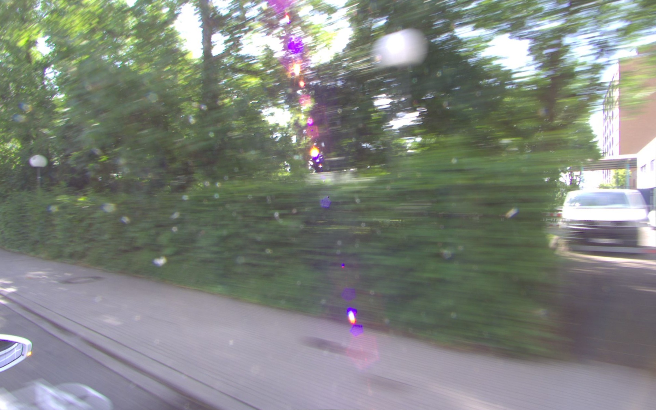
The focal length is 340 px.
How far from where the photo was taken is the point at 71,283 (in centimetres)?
720

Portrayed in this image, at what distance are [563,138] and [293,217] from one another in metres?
6.02

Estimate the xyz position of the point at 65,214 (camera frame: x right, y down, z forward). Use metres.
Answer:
(-8.18, 0.08, 10.42)

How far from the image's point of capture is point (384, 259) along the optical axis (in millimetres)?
4181

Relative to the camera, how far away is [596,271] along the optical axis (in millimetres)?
7012

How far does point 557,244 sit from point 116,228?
942cm

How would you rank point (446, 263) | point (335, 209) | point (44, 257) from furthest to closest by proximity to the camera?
1. point (44, 257)
2. point (335, 209)
3. point (446, 263)

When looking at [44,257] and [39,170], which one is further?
[39,170]

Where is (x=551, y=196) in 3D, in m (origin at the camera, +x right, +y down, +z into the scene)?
(2.25, -0.14, 3.39)

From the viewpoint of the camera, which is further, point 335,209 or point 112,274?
point 112,274

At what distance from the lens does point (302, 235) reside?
511 centimetres

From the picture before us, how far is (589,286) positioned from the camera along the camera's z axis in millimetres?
5888

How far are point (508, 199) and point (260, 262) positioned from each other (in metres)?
3.65

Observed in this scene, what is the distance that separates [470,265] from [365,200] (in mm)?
1495

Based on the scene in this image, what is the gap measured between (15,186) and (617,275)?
2229cm

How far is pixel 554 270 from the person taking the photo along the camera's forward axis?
10.9ft

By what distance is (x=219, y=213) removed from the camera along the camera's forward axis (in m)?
6.24

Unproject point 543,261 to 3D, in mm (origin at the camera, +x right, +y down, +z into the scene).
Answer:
(2306, 520, 3603)

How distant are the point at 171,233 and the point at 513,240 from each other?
6.49m

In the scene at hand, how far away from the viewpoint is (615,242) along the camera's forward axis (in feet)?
31.0

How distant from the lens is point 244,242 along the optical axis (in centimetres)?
572

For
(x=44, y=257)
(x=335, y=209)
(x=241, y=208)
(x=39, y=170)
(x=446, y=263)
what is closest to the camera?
(x=446, y=263)

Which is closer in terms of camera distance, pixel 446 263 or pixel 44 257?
pixel 446 263
